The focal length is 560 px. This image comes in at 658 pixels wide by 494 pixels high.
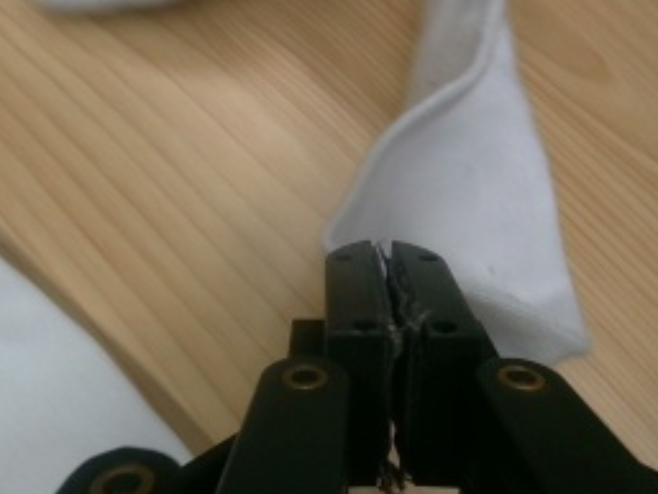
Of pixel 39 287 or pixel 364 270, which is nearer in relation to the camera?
pixel 364 270

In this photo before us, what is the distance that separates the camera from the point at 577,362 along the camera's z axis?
14.1 cm

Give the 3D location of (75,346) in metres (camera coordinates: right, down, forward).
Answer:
(-0.055, 0.022, 0.119)

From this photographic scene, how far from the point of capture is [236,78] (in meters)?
0.150

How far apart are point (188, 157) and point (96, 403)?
62 mm

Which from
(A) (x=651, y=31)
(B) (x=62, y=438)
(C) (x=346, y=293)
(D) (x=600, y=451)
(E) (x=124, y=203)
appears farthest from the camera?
(A) (x=651, y=31)

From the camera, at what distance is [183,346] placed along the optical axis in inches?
4.91

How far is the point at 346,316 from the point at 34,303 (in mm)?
77

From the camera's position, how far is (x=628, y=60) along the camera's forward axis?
17.9 cm

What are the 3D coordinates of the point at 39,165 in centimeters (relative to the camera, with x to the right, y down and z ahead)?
(-6.9, -2.0, 13.3)

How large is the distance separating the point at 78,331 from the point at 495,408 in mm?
92

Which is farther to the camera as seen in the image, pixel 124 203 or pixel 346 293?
pixel 124 203

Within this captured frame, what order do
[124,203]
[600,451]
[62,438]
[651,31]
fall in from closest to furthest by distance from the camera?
[600,451] < [62,438] < [124,203] < [651,31]

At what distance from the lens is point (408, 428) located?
78 millimetres

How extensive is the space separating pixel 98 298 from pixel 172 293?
16 millimetres

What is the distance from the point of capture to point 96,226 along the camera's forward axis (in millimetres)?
130

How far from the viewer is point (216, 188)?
0.139 m

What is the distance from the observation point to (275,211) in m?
0.140

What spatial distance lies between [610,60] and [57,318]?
17.5 centimetres

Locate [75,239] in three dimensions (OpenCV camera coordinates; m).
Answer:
(-0.059, -0.002, 0.128)

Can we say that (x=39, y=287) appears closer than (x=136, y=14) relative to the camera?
Yes

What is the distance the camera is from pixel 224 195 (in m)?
0.138

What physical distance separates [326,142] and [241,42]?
0.037 meters
